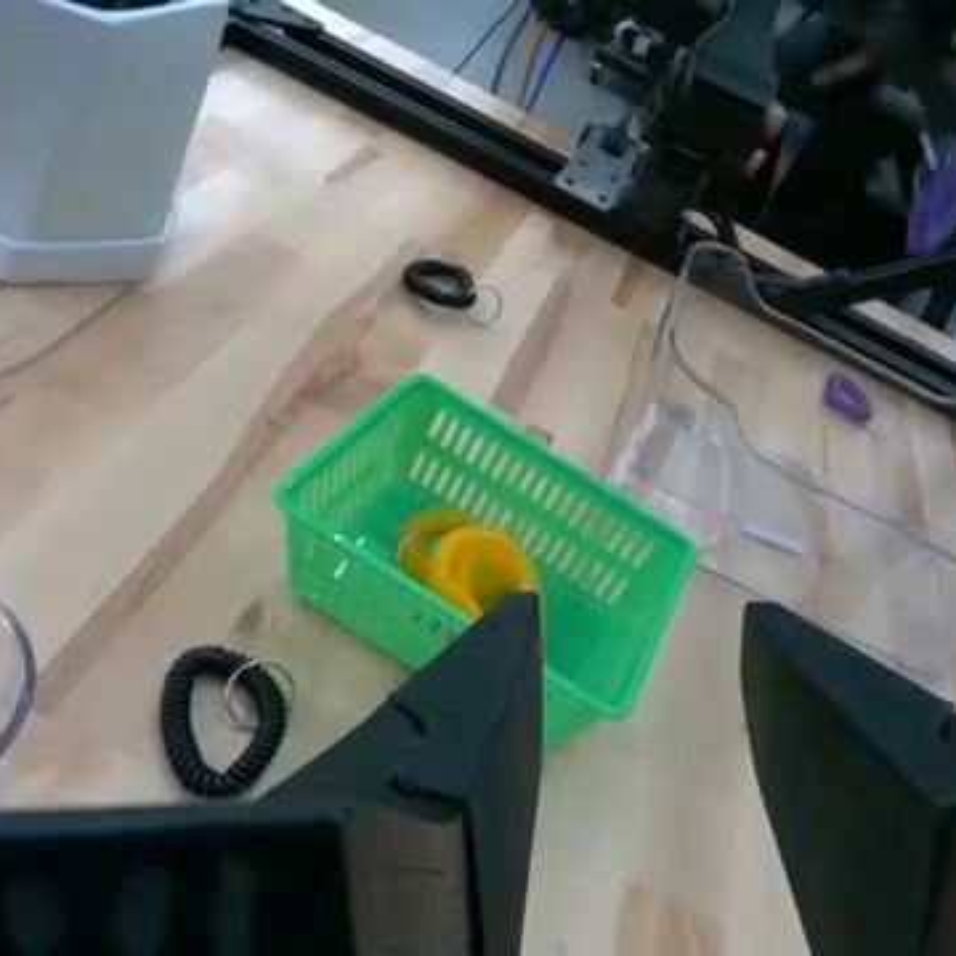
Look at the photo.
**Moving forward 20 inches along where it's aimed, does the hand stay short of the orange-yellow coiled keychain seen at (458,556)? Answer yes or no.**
No.

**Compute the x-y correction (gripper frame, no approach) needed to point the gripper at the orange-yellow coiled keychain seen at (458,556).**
63 millimeters left; 102 millimeters down.

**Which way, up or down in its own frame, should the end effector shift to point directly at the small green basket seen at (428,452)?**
Down.

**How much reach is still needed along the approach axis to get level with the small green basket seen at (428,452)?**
Approx. 303 millimeters.

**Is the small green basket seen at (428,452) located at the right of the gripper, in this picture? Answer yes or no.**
No.

